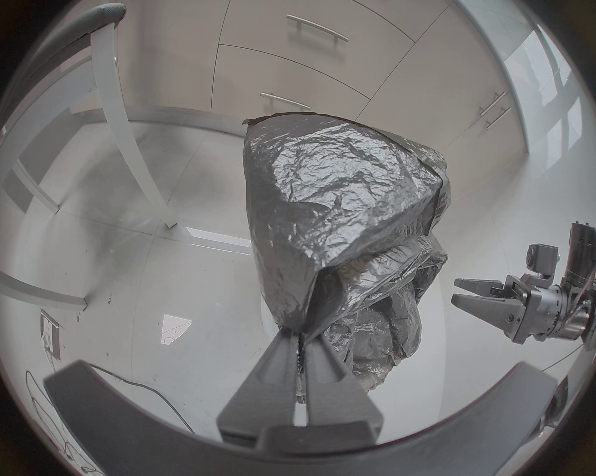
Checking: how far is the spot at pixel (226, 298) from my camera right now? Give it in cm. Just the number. 34.0
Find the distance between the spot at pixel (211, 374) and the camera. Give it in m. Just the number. 0.258
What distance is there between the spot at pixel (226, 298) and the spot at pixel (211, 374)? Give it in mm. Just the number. 180
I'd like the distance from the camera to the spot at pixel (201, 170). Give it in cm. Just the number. 43.5
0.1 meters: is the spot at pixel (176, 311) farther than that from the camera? Yes.
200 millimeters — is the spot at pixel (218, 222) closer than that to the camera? No.
